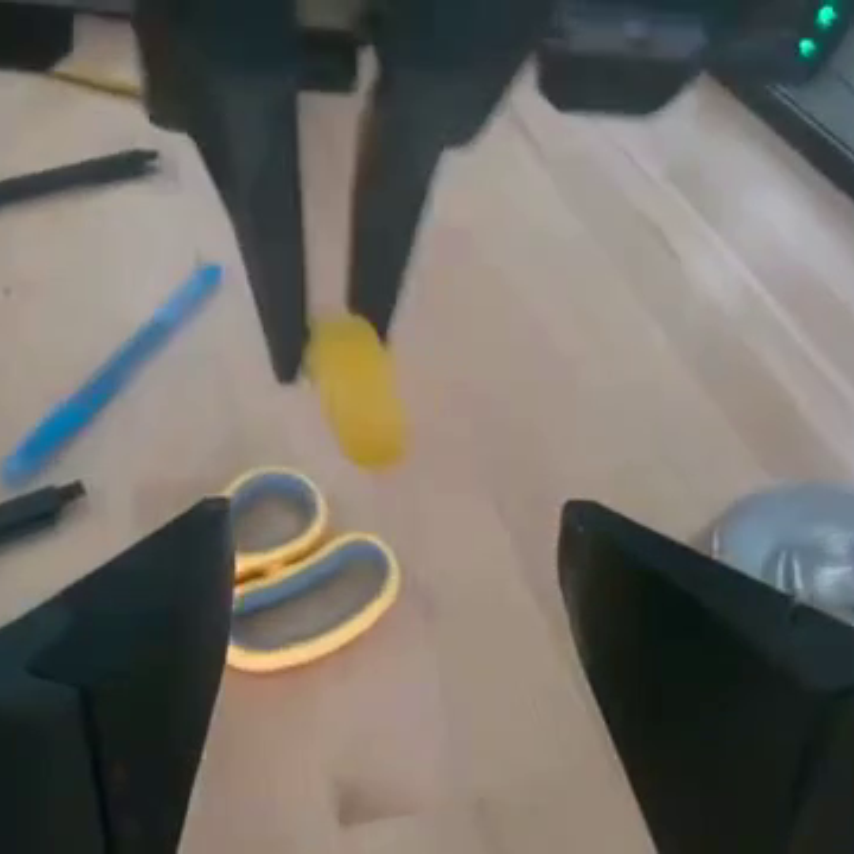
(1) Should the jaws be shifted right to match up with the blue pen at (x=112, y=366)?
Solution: No
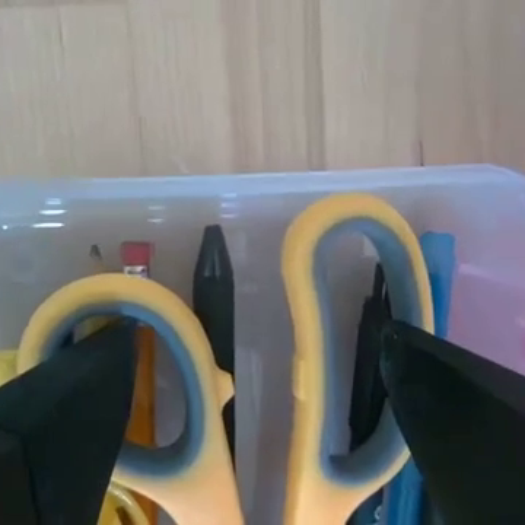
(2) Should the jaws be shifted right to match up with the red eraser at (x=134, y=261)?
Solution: No
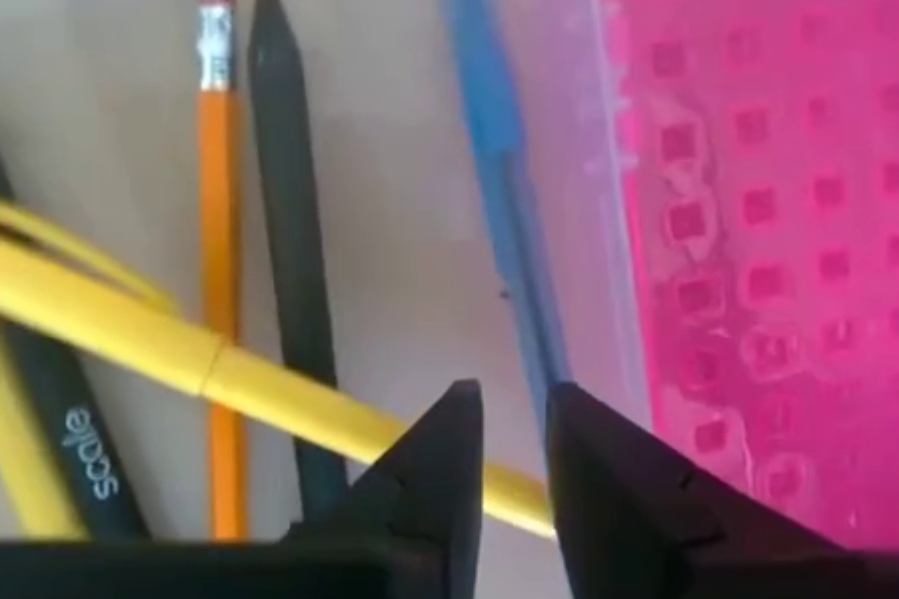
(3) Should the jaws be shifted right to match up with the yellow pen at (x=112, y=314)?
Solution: No
